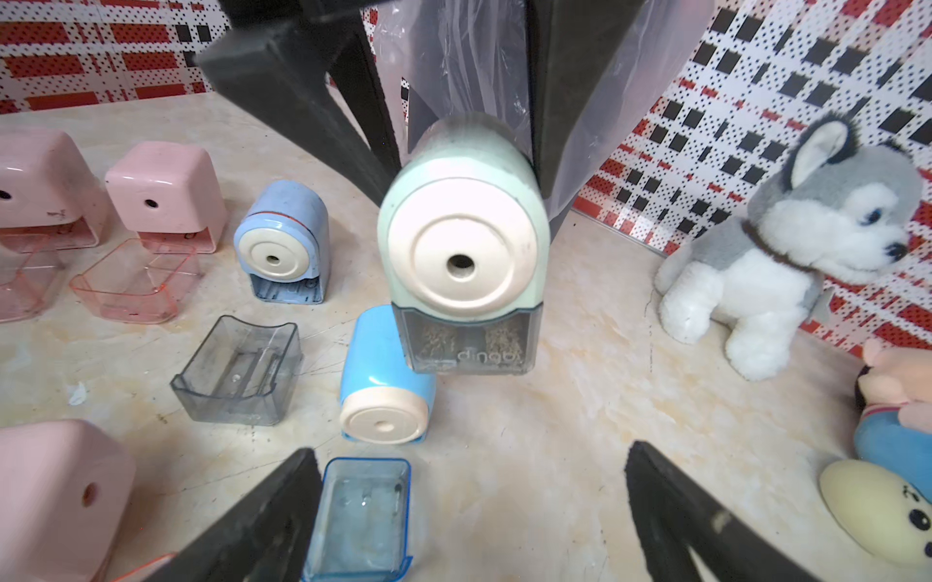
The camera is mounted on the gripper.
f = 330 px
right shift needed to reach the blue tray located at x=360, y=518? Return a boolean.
False
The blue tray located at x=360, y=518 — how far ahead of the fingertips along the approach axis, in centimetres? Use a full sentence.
The remaining forward travel before the fingers are even with the blue tray located at x=360, y=518 is 5.7 cm.
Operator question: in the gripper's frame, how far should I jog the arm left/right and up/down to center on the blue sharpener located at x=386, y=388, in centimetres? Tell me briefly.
Go 4.6 cm to the left and 3.8 cm down.
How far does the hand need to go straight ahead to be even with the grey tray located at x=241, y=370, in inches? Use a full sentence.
Projected onto the approach axis, the distance from the fingertips to the grey tray located at x=241, y=370 comes to 5.2 in.
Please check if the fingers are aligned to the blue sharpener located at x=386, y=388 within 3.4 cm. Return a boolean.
False
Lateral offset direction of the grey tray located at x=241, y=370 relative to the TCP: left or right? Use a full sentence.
To reach the grey tray located at x=241, y=370, the hand has to go left.
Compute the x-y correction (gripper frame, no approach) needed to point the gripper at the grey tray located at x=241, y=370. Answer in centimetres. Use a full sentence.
Move the gripper 17.6 cm to the left and 7.6 cm down.
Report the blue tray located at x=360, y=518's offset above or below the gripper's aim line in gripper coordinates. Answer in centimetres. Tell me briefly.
Move the gripper 12.2 cm down.
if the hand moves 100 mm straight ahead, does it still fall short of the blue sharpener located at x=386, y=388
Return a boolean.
False
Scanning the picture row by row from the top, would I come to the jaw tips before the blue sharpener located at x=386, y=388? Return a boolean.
False.
